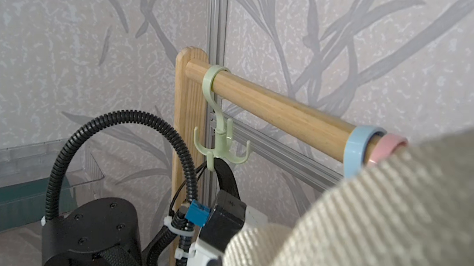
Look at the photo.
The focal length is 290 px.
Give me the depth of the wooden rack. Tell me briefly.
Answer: From the viewpoint of this photo, the wooden rack is 0.227 metres away.
